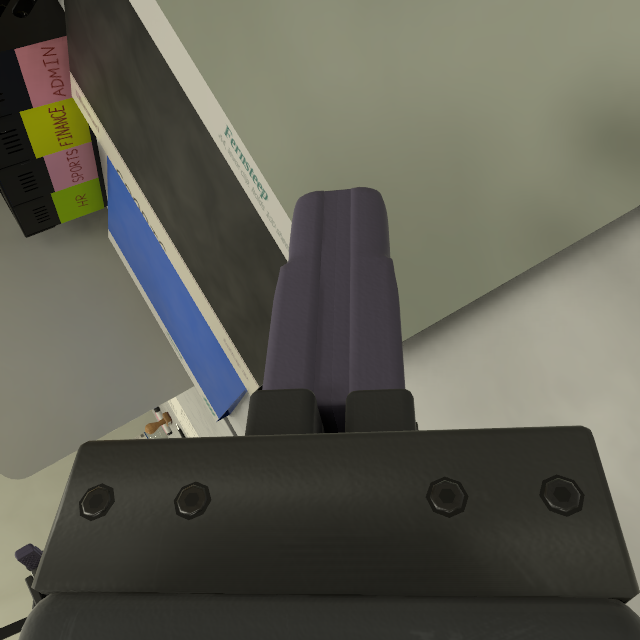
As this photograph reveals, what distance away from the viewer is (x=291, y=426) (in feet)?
0.268

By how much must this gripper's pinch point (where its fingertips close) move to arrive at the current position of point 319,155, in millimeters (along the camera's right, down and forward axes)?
(-5, -44, 99)

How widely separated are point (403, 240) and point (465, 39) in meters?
0.074

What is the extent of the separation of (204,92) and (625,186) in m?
0.218

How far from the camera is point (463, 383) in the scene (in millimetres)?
249

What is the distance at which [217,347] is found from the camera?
596mm

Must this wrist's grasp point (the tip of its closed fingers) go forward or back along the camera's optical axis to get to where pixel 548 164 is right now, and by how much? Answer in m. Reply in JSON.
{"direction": "forward", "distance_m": 0.019}

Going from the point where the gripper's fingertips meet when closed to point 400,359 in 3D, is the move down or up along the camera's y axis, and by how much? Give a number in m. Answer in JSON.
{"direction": "down", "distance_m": 0.031}

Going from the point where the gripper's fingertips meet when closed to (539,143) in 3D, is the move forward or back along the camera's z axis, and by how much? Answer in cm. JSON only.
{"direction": "forward", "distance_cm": 1.8}

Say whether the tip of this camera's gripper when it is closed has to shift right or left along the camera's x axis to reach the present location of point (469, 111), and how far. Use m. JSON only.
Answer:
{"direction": "right", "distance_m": 0.039}

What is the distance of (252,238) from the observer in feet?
1.183

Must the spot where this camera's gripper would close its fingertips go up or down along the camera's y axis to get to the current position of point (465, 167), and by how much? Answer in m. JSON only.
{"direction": "up", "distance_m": 0.023}

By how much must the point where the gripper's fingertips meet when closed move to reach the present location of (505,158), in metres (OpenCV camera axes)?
(0.048, -0.022, 0.029)

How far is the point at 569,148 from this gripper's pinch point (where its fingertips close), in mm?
64

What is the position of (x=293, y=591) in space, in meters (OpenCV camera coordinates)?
(-0.003, 0.030, 0.060)

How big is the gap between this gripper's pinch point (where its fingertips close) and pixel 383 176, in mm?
81

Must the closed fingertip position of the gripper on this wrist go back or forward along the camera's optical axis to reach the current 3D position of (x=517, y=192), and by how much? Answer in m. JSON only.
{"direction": "forward", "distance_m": 0.030}

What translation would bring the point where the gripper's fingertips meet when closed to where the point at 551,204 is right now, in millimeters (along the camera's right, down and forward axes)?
(59, -8, 23)

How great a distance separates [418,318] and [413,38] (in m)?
0.102

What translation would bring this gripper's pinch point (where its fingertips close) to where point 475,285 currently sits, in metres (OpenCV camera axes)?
(0.048, 0.012, 0.060)
